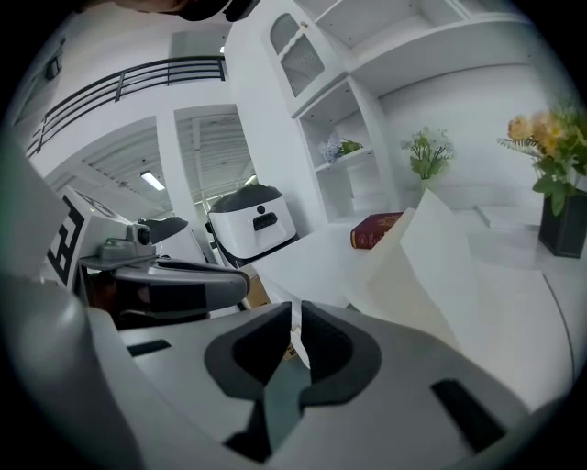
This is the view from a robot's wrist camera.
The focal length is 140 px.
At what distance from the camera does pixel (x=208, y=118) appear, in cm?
150.4 centimetres.
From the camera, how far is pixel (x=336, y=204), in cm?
63.0 centimetres.
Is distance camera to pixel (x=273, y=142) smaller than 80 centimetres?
No.
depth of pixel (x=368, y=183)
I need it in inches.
24.1 inches.
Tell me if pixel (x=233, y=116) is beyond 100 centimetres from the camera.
Yes.
